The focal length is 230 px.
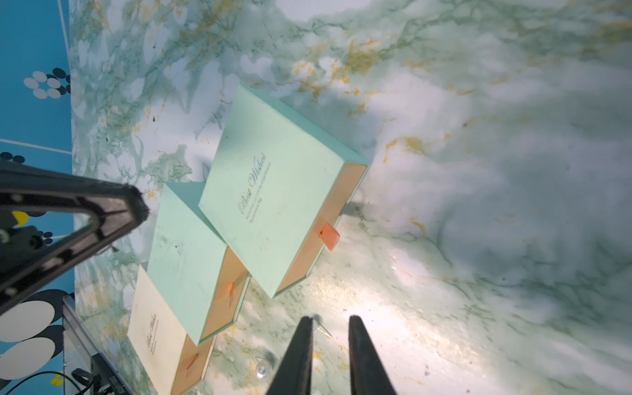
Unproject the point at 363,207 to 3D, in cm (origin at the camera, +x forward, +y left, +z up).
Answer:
(14.4, -3.0, -0.6)

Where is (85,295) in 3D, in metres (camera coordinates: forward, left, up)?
(0.436, 0.417, -0.165)

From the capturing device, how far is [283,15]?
0.567 feet

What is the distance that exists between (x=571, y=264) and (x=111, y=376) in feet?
1.884

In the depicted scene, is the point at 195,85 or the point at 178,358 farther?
the point at 195,85

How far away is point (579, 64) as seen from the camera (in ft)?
0.306

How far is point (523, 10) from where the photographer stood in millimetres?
102

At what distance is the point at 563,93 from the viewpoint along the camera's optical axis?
0.096 meters

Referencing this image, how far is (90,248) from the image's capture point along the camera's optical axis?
98 millimetres

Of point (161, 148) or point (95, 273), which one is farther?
point (95, 273)

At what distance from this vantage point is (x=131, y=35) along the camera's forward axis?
302 mm

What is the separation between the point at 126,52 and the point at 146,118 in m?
0.098

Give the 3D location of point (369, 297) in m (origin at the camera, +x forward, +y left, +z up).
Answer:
(0.144, -0.034, -0.058)

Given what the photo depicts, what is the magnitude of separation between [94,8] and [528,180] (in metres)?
0.566

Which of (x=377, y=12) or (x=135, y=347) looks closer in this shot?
(x=377, y=12)

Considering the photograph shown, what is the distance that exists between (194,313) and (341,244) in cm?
13.3

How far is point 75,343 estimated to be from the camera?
483 millimetres

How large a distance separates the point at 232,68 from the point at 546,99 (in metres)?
0.213

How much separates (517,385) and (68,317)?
75.0cm

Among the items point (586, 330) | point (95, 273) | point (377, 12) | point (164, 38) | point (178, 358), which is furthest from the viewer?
point (95, 273)

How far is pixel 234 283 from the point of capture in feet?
0.631

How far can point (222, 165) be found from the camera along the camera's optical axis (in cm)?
16.1

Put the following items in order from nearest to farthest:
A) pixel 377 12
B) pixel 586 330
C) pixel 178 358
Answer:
pixel 586 330, pixel 377 12, pixel 178 358
